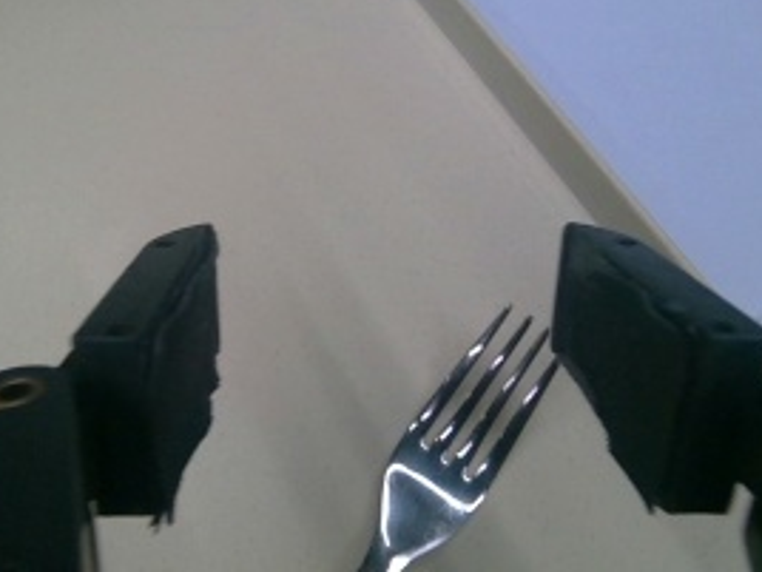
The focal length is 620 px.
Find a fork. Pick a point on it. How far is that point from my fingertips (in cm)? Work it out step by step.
Where the fingertips would meet: pixel (380, 266), depth ≈ 11.2 cm
Fork: pixel (439, 479), depth ≈ 15.9 cm
Forward = object depth - fingertip depth = 15.9 - 11.2 = 4.7 cm
Right of the fingertips ≈ 1.9 cm
Down from the fingertips ≈ 5.8 cm
Straight-line distance = √(forward² + right² + down²) = √(4.7² + 1.9² + 5.8²) = 7.7 cm
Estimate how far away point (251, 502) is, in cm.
15.9
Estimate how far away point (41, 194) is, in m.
0.197
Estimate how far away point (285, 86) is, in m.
0.213
